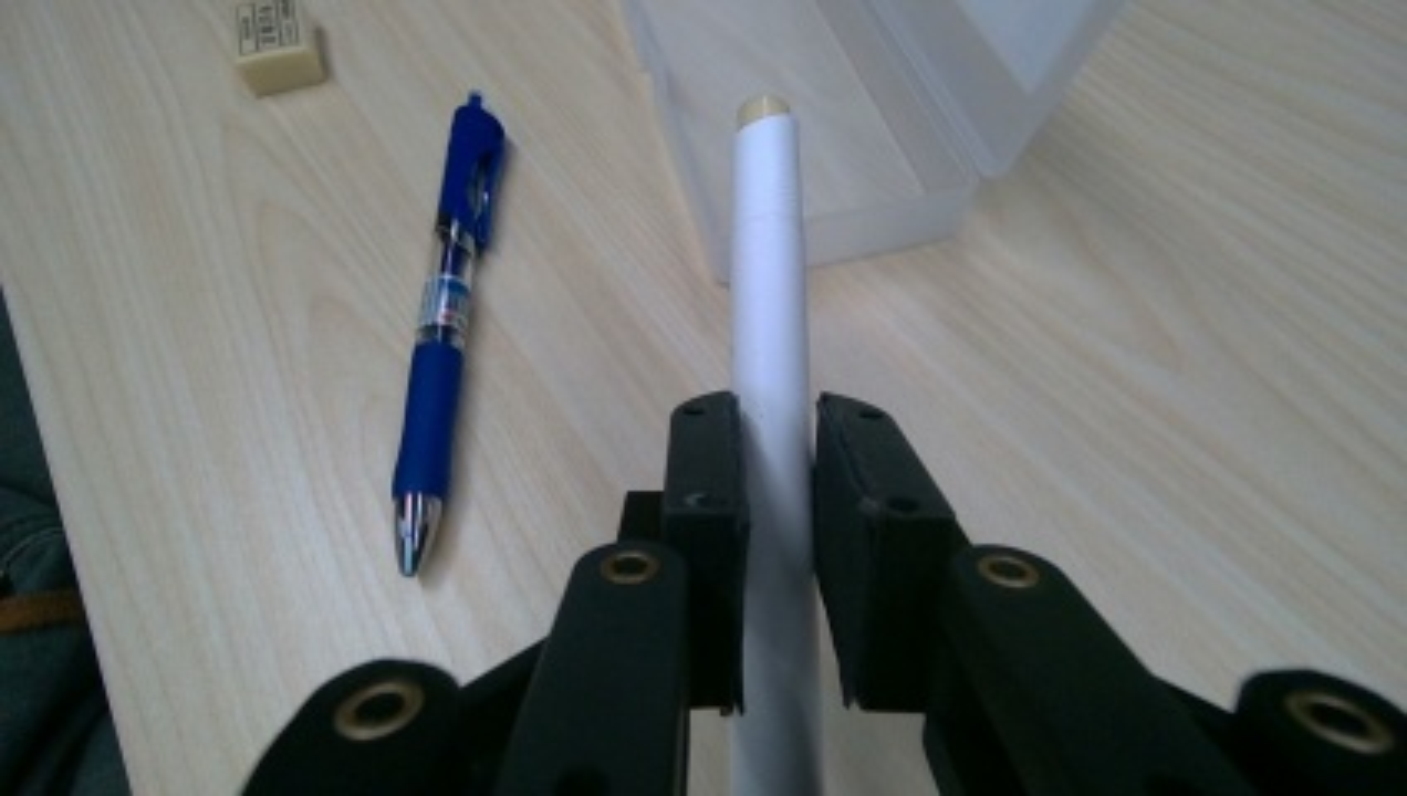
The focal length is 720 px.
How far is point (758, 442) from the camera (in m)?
0.088
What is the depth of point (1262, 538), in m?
0.157
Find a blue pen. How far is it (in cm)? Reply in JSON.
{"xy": [476, 131], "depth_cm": 20.9}
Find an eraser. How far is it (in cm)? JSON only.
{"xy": [280, 58], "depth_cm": 22.4}
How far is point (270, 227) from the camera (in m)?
0.204
